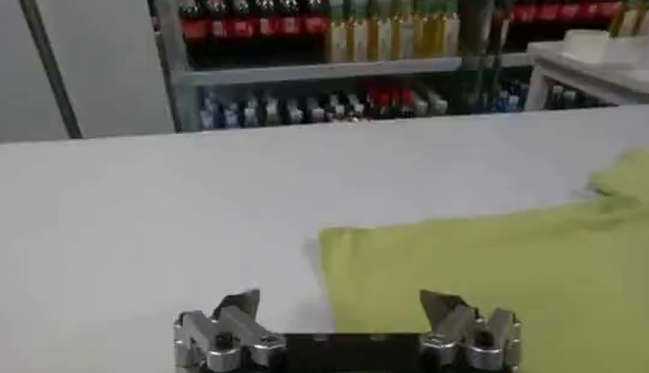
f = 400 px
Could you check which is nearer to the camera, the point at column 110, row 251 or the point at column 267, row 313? The point at column 267, row 313
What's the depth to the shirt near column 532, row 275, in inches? About 11.8 inches
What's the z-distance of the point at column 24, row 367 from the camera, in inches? About 9.4 inches
